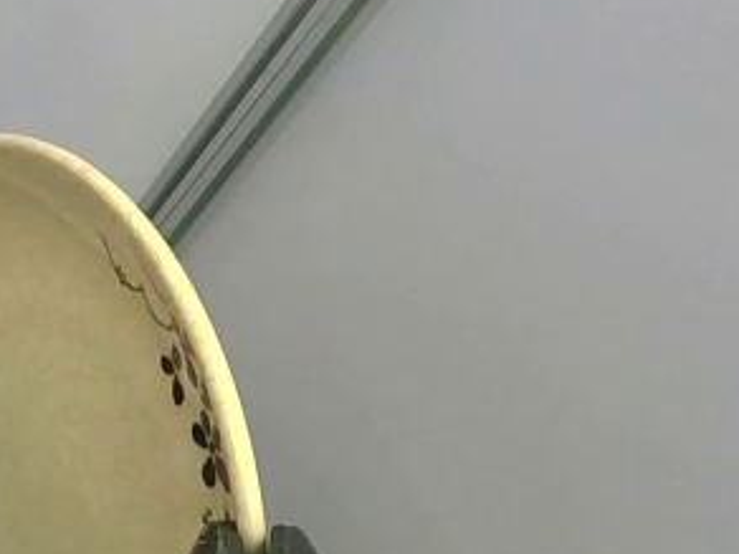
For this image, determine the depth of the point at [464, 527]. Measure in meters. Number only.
0.461
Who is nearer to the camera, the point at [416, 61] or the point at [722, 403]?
point at [722, 403]
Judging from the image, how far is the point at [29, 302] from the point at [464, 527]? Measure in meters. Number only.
0.315
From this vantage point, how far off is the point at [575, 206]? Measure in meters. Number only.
0.443
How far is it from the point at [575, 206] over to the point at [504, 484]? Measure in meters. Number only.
0.126
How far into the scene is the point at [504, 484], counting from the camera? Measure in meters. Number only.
0.450
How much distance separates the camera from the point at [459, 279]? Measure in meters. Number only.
0.478
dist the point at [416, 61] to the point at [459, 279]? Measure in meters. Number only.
0.112
